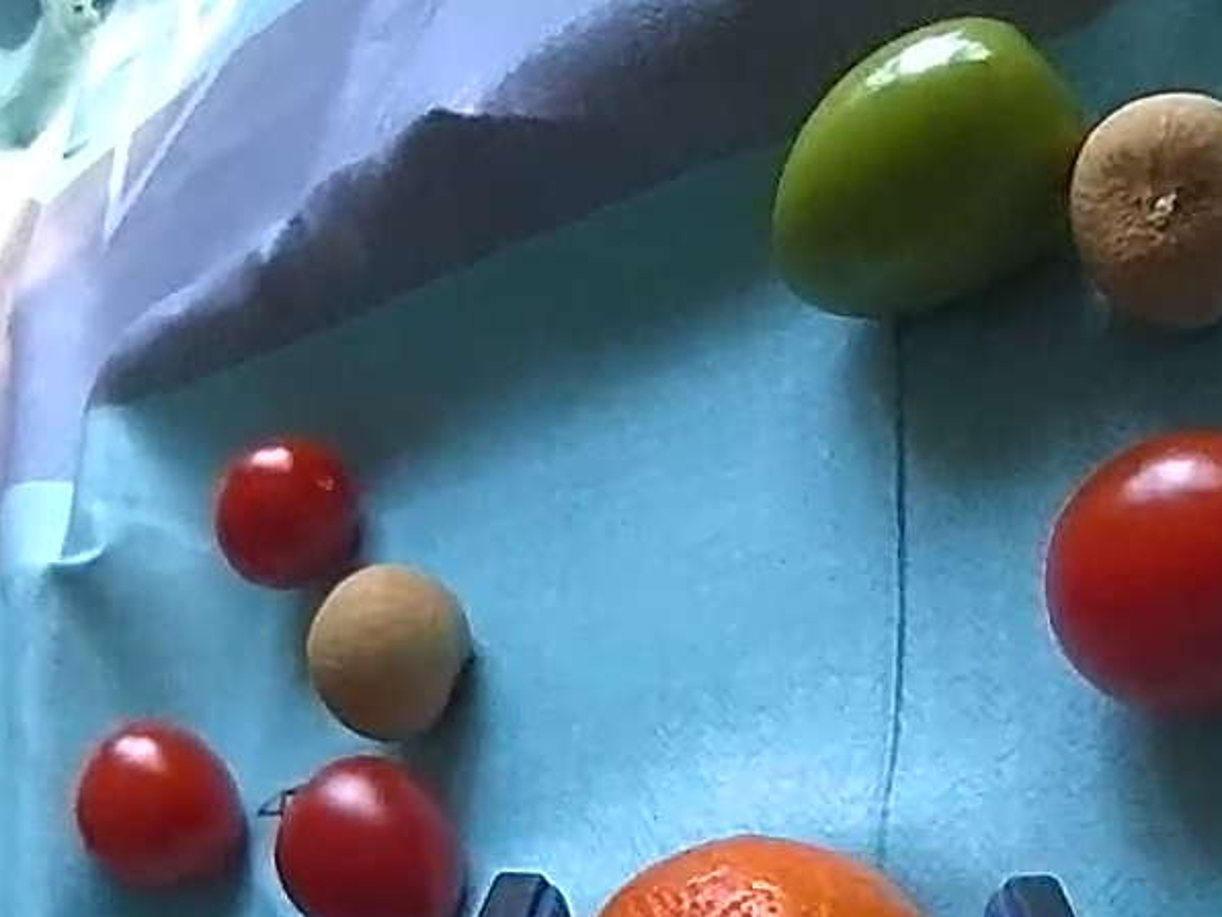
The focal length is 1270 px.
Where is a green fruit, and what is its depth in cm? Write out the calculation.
Position in the image: (927, 175)
Edges: (861, 64), (983, 287)
Size in the image = √((983 − 861)² + (287 − 64)²) = 254 px
Actual size ≈ 3.2 cm
Depth = focal length × actual size / size in the image = 1270 × 3.2 / 254 = 16.0 cm
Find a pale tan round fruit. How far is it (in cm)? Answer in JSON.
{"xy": [1177, 183], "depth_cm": 12.7}
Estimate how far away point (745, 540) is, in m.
0.174
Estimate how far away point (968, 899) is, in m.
0.136
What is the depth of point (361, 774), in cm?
17.5
